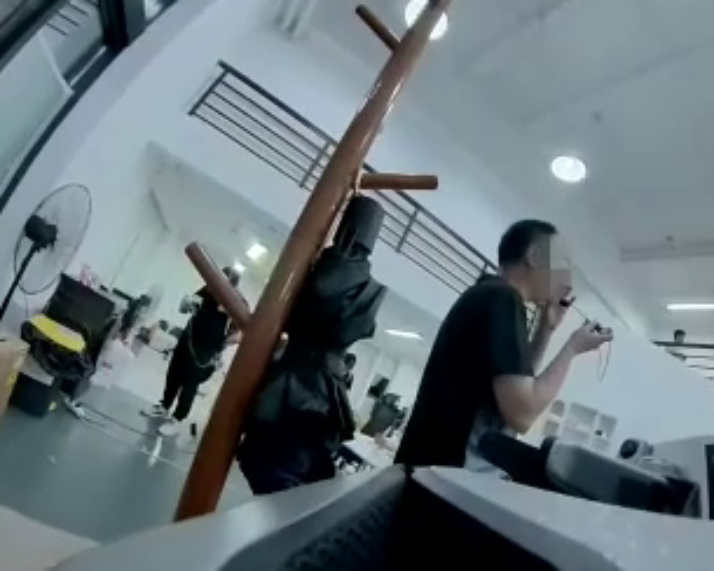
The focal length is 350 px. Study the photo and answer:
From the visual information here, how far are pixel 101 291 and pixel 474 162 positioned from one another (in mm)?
5280

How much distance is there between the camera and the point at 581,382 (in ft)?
12.531

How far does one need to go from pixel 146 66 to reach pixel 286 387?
3104mm

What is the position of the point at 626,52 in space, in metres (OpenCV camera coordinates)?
(3.248, -2.975, 3.209)

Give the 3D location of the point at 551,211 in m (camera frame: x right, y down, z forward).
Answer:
(3.563, -1.404, 5.887)

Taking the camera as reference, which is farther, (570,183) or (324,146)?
(570,183)

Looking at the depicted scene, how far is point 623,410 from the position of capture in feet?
11.027

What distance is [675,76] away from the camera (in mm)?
3042

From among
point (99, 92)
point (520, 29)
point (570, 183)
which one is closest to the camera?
point (99, 92)

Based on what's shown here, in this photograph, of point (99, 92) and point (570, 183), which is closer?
point (99, 92)

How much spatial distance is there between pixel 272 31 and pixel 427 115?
2499 millimetres

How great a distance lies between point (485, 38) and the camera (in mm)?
4047

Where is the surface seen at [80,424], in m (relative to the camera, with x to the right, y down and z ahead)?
(-1.880, 0.908, 1.997)

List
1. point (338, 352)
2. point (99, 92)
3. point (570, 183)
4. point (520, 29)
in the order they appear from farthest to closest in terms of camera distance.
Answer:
point (570, 183) > point (520, 29) > point (99, 92) > point (338, 352)

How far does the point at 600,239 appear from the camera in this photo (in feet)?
20.554

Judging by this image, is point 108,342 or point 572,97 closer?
point 108,342

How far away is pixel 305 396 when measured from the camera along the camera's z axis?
27.3 cm

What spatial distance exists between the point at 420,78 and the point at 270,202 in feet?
9.947

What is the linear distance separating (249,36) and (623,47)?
15.217 ft

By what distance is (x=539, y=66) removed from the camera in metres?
4.023

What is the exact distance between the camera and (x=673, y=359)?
128.74 inches

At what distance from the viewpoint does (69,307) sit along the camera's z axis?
2309 millimetres

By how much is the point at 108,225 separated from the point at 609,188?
727.9 cm
